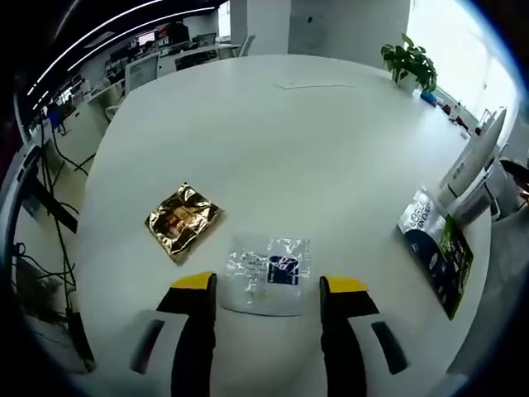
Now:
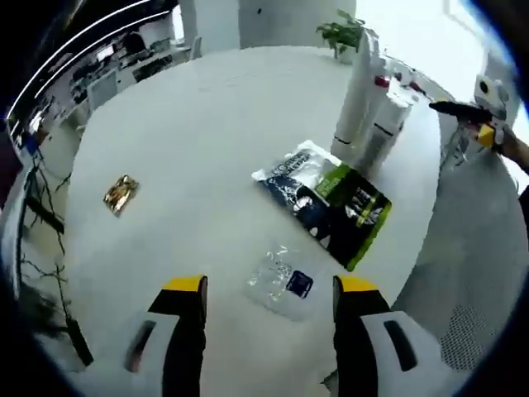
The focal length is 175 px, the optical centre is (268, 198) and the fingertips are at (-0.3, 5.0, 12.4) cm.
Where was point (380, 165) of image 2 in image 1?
[474, 220]
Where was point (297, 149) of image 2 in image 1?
[417, 195]
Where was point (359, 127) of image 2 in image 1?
[470, 184]
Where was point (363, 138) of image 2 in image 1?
[471, 196]
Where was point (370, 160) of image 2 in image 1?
[471, 217]
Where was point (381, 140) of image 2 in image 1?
[485, 202]
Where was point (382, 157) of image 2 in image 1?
[479, 215]
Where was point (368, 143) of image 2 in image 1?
[474, 202]
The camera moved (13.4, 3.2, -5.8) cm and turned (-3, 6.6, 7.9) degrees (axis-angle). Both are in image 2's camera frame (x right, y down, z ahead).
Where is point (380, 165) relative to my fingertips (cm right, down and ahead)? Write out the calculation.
Same point in image 1: (474, 220)
Lens distortion: too large to triangulate
Estimated depth ≈ 21.1 cm
Right of the camera ≈ 16.2 cm
Down from the camera ≈ -4.8 cm
Offset = (right, down, depth) - fingertips = (16.2, -4.8, 21.1) - (-0.3, 5.0, 12.4) = (16.5, -9.8, 8.7) cm
Between the fingers? no
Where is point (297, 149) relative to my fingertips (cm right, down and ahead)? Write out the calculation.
Same point in image 1: (417, 195)
Lens distortion: too large to triangulate
Estimated depth ≈ 24.8 cm
Right of the camera ≈ 4.3 cm
Down from the camera ≈ -7.2 cm
Offset = (right, down, depth) - fingertips = (4.3, -7.2, 24.8) - (-0.3, 5.0, 12.4) = (4.6, -12.2, 12.4) cm
Between the fingers? no
